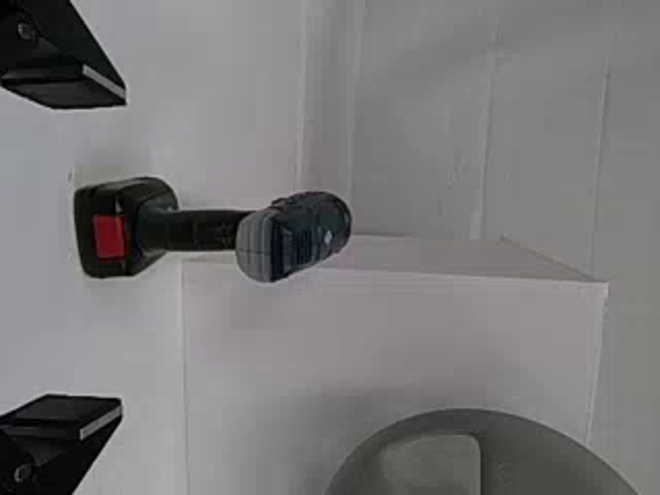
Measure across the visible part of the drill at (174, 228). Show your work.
True size ≈ 18.4 cm
Opposite edges: (76, 226), (348, 233)
Size in the image = √((348 - 76)² + (233 - 226)²) = 272 px
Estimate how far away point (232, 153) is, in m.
0.582
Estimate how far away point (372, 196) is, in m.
0.994
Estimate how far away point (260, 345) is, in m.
0.449
